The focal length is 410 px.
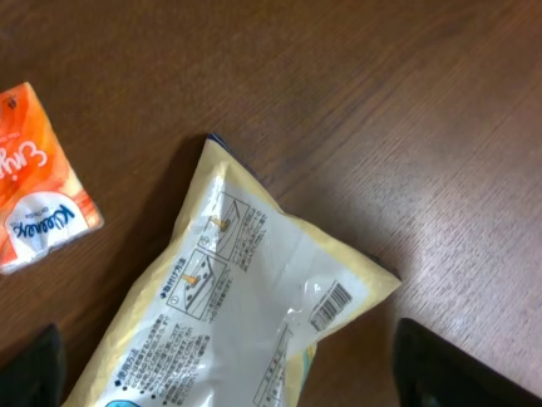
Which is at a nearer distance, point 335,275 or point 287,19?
point 335,275

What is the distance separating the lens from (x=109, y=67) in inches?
8.49

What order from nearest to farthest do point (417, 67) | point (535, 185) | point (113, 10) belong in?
point (113, 10) < point (417, 67) < point (535, 185)

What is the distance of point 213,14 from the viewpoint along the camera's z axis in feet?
0.788

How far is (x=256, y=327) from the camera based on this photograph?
20.3 cm

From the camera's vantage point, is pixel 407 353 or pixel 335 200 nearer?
pixel 407 353

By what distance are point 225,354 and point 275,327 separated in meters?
0.029

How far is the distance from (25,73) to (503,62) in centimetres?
33.1

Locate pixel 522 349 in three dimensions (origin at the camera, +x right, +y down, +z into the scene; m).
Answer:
(0.181, 0.106, 0.313)

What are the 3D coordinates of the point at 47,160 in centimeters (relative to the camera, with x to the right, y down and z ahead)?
(-10.0, -1.9, 17.3)

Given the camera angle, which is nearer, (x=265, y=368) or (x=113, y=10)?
(x=265, y=368)

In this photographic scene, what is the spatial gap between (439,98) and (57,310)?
0.921 ft

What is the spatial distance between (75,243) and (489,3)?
0.341 meters

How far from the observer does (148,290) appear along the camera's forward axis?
0.638 ft

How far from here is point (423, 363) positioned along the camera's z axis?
0.085m

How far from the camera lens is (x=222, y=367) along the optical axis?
0.656 feet

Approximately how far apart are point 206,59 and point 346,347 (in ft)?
0.640

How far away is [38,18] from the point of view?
20.3cm

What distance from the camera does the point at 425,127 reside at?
29.3 centimetres

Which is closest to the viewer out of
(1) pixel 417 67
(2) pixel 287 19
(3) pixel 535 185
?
(2) pixel 287 19

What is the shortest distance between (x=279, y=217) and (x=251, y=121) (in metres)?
0.069

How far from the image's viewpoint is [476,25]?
31.7cm

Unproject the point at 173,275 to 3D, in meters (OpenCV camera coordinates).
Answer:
(-0.048, 0.035, 0.197)
